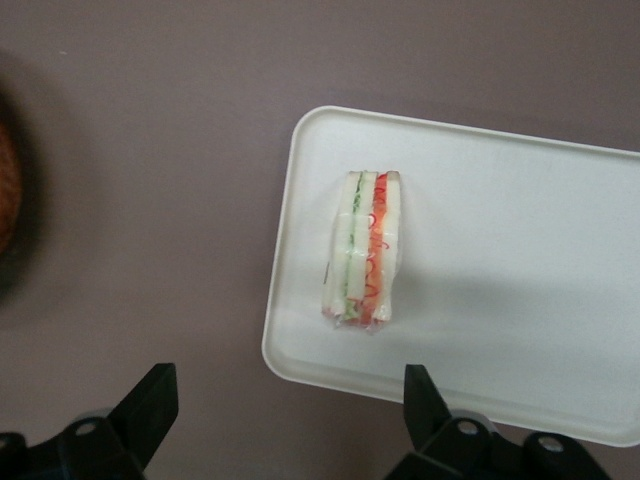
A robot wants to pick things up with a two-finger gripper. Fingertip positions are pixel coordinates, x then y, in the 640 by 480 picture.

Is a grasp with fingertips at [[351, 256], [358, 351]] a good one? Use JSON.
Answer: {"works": false, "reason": "slips"}

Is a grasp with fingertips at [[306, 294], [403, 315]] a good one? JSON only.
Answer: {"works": true}

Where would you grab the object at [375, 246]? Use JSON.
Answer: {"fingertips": [[311, 244], [416, 270]]}

